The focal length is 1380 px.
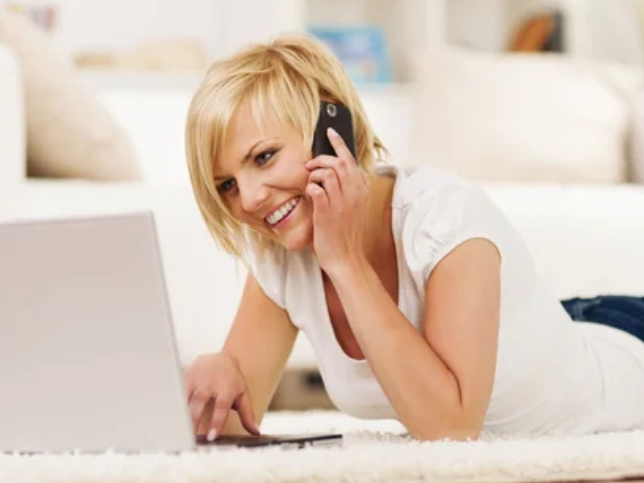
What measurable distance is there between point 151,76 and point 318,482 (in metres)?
2.96

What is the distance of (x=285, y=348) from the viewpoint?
165 centimetres

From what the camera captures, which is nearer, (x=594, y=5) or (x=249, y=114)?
(x=249, y=114)

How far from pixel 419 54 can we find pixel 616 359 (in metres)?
1.88

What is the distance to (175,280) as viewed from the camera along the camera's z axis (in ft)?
8.05

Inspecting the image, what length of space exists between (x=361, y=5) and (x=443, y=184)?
3.43 meters

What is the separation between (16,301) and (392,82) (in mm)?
3458

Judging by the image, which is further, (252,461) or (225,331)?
(225,331)

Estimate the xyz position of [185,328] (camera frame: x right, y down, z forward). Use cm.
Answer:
(-24, 15, 245)

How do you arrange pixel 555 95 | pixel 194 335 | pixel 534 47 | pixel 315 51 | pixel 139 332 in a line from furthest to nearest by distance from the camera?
pixel 534 47 → pixel 555 95 → pixel 194 335 → pixel 315 51 → pixel 139 332

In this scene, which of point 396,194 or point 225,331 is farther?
point 225,331

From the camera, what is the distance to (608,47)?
16.2 feet

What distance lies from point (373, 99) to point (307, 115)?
2009 mm

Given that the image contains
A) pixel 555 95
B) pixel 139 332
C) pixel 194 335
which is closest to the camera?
pixel 139 332

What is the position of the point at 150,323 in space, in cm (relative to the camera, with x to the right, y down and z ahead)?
(-15, 7, 124)

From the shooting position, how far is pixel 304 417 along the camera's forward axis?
2.17 m

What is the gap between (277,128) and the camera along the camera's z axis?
140 centimetres

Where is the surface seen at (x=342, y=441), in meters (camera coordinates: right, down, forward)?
(0.02, 0.22, 1.51)

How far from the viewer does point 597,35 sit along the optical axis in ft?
16.3

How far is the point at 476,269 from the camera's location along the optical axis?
4.70ft

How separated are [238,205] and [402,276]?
0.20 m

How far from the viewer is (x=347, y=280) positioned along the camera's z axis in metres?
1.40

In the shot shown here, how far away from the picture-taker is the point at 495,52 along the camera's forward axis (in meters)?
4.93
